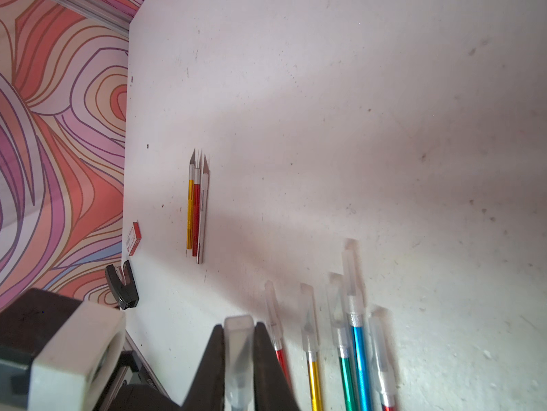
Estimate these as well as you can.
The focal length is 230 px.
Gripper pointing at the translucent protective cap at (306, 309) with under 2 inches of offset from its axis?
Answer: no
Camera-to-translucent protective cap at (306, 309) range? Answer in a sentence.
Answer: The distance between the camera and the translucent protective cap at (306, 309) comes out to 8 inches.
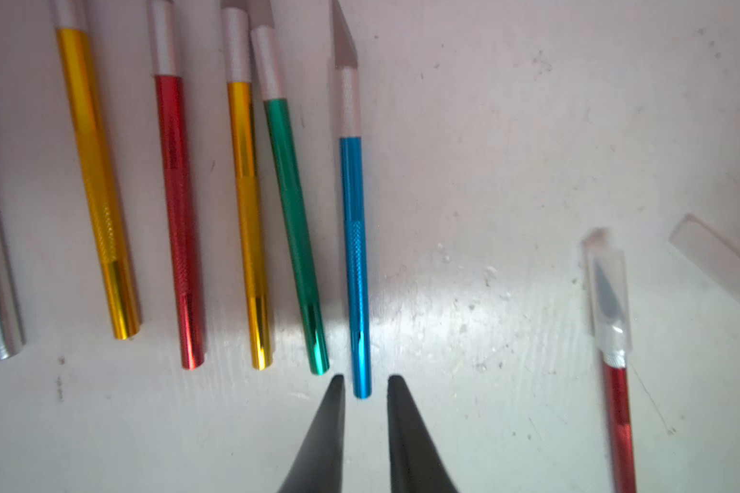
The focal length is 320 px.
Gripper pointing at the metallic red handle at (173, 134) with under 2 inches of offset from its axis?
Answer: no
Camera-to-translucent whitish plastic cap at (606, 258) range? Answer in a sentence.
Answer: The distance between the camera and the translucent whitish plastic cap at (606, 258) comes out to 5 inches.
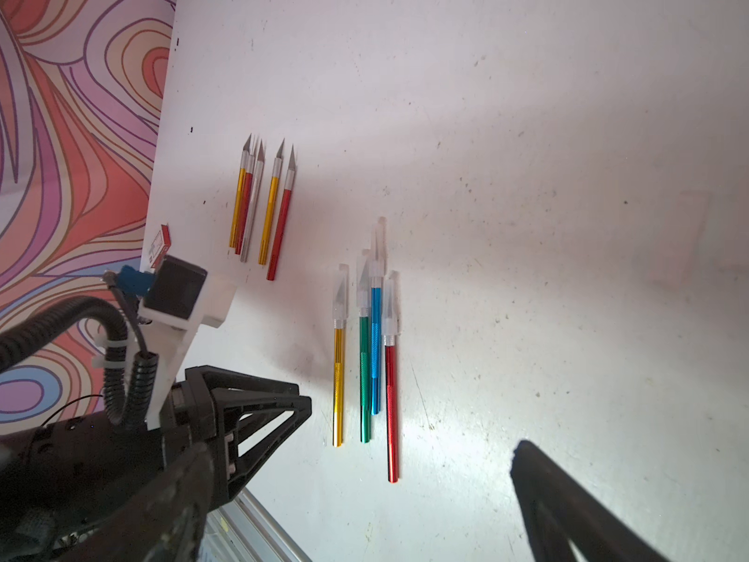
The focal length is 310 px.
Gripper pointing at the translucent protective cap at (362, 270) with under 0.51 inches of offset from its axis?
Answer: no
Camera-to-whitish protective cap at (340, 295) range? Answer in a sentence.
Answer: The distance between the camera and the whitish protective cap at (340, 295) comes out to 11 inches.
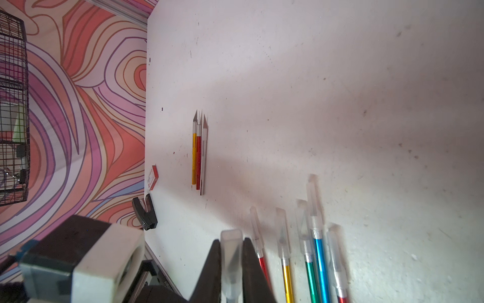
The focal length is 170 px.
Gripper pointing at the translucent protective cap at (281, 225) with under 1 inch of offset from its axis?
Answer: no
Camera-to-translucent protective cap at (281, 225) range? Answer in a sentence.
Answer: The distance between the camera and the translucent protective cap at (281, 225) comes out to 8 inches.
